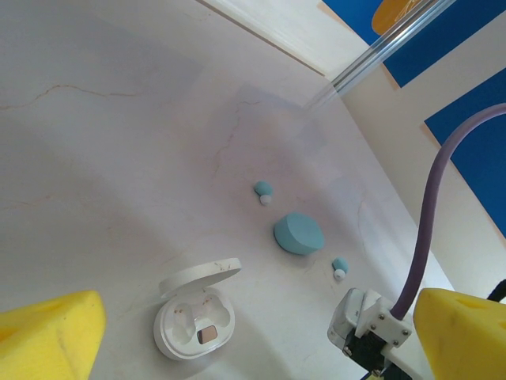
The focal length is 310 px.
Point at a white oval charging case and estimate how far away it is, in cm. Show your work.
Pixel: (195, 308)
Edges: (190, 359), (201, 265)
Span in pixels = sqrt((201 - 190)^2 + (359 - 265)^2) = 95 px
Real span ≈ 5.9 cm
Depth = focal length * real span / span in pixels = 310 * 5.9 / 95 = 19.3 cm
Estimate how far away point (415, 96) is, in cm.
78.8
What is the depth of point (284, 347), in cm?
26.5
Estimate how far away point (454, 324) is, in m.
0.08
